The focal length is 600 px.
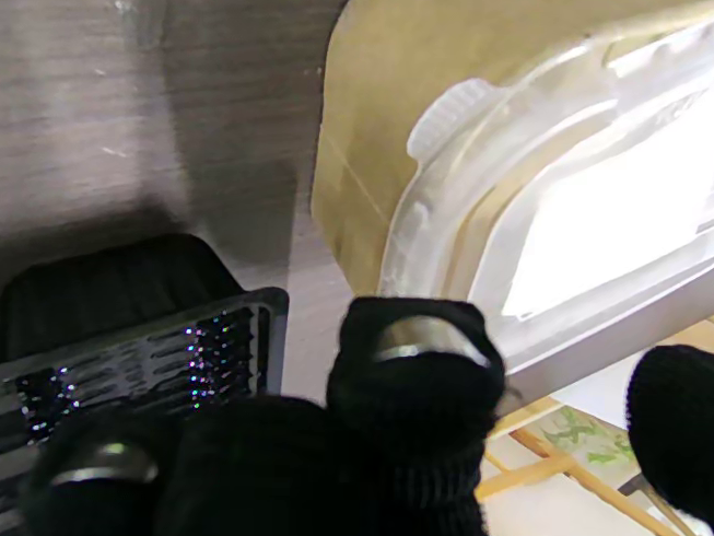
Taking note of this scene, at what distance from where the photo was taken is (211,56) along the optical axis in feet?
0.44

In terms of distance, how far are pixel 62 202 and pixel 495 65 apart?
0.10 m

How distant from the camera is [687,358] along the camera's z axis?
0.08 metres

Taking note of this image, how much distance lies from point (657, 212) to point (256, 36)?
121 mm

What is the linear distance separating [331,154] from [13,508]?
0.442 ft

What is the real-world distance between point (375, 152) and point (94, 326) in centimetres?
7.6

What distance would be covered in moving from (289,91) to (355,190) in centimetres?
3.0

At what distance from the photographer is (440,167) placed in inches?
5.01

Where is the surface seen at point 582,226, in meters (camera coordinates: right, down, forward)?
(0.058, -0.010, 0.158)

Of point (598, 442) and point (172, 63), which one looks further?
point (598, 442)

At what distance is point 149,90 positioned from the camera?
0.433ft

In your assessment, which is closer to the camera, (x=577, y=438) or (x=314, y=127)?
(x=314, y=127)

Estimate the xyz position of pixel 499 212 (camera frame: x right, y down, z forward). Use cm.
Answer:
(3.2, -1.2, 13.5)

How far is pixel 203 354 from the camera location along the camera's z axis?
158 millimetres

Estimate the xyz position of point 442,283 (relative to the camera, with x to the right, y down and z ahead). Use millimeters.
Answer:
(20, 4, 138)

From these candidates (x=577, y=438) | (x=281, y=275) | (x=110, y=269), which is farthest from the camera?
(x=577, y=438)

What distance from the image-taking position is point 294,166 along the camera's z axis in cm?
17.3

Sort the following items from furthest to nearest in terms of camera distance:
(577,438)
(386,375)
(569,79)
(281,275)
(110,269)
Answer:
(577,438) > (281,275) > (110,269) > (569,79) > (386,375)

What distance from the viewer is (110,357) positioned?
5.31 inches

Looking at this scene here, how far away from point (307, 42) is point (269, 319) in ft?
0.23

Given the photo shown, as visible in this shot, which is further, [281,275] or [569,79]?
[281,275]

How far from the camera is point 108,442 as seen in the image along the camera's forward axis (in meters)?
0.06

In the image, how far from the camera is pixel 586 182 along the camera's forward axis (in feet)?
0.47
